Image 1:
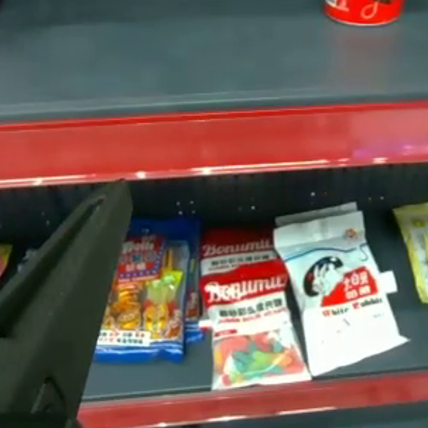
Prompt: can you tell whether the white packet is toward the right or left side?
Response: right

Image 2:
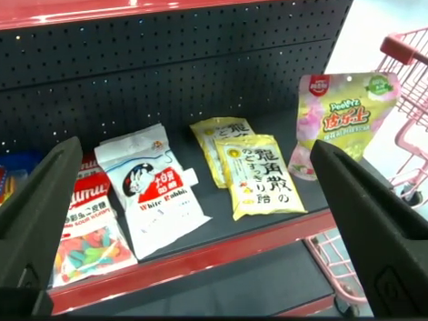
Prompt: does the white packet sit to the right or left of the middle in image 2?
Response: left

